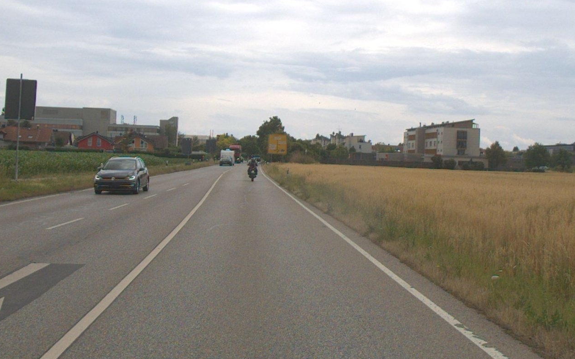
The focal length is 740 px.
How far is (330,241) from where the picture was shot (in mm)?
14741

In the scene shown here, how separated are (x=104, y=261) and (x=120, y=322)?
4.22m

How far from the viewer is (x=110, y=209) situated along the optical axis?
22246 mm

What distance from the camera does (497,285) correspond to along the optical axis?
8744 mm

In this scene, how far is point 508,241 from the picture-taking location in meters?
11.8

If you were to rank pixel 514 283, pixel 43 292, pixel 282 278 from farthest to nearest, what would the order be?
pixel 282 278 → pixel 514 283 → pixel 43 292

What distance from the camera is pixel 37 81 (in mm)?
30157

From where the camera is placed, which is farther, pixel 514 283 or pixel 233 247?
pixel 233 247

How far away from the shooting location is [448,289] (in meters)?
9.37

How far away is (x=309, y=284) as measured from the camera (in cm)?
947

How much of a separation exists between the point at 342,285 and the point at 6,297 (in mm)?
4026

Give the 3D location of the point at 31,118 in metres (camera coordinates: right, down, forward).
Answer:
(-10.46, -2.39, 29.85)

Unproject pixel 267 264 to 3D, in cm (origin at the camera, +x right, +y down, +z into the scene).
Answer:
(-30, 123, 1133)

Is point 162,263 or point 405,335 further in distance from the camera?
point 162,263

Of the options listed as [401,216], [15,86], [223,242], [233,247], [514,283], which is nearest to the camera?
[514,283]

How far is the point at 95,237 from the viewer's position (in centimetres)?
1426

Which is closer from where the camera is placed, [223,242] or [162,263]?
[162,263]

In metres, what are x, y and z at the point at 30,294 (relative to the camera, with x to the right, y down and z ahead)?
(-2.89, 1.23, 8.28)

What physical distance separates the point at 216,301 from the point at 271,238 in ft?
23.1

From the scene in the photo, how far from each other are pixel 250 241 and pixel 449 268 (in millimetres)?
5026

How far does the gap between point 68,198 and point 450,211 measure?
53.6 ft

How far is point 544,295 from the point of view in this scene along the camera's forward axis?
320 inches

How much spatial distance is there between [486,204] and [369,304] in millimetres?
8361
